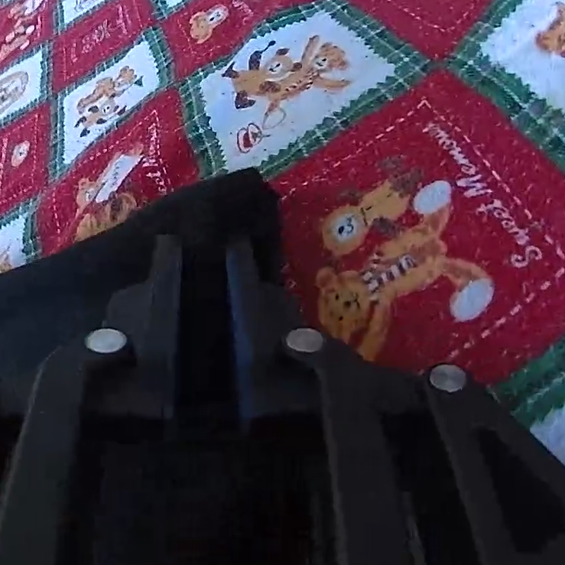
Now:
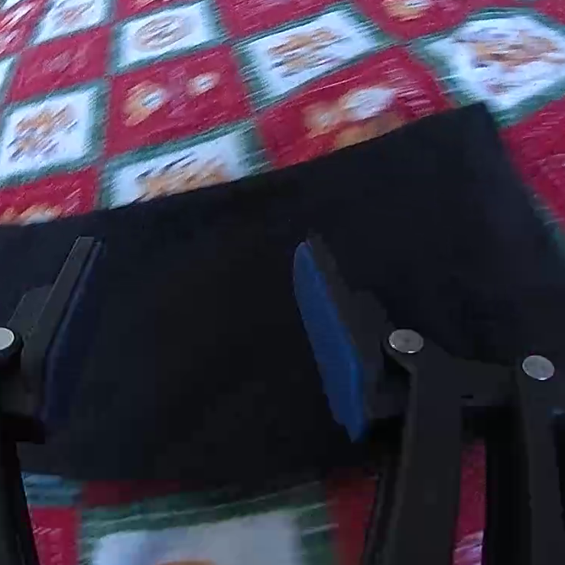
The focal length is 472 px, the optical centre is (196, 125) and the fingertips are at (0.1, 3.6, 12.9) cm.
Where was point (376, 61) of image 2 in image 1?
[147, 111]
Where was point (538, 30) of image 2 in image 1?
[332, 34]
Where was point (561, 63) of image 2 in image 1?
[337, 89]
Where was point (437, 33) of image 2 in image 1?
[219, 59]
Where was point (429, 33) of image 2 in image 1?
[211, 61]
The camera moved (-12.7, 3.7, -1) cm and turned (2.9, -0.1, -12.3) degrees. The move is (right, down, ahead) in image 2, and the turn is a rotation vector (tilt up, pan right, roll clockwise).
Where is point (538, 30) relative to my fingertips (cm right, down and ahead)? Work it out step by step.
Match in image 1: (332, 34)
Lens distortion: too large to triangulate
Depth ≈ 21.0 cm
Right of the camera ≈ 19.3 cm
Down from the camera ≈ -5.3 cm
Offset = (right, down, depth) − fingertips = (19.3, -5.3, 21.0) − (0.1, 3.6, 12.9) = (19.2, -8.9, 8.1) cm
Would the fingertips close on that exact spot? no
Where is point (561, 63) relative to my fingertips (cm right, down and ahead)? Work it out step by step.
Match in image 1: (337, 89)
Lens distortion: too large to triangulate
Depth ≈ 18.0 cm
Right of the camera ≈ 18.1 cm
Down from the camera ≈ -3.0 cm
Offset = (right, down, depth) − fingertips = (18.1, -3.0, 18.0) − (0.1, 3.6, 12.9) = (18.0, -6.6, 5.1) cm
Would the fingertips close on that exact spot? no
